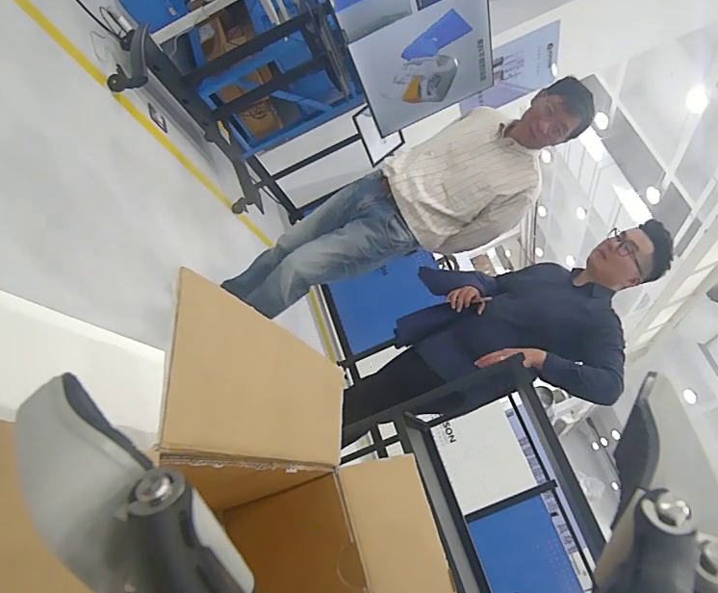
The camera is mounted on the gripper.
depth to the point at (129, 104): 7.4 feet
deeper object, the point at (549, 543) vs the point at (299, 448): the point at (549, 543)
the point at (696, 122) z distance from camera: 14.6 feet
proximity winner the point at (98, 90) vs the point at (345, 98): the point at (98, 90)
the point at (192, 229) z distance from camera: 7.5 feet
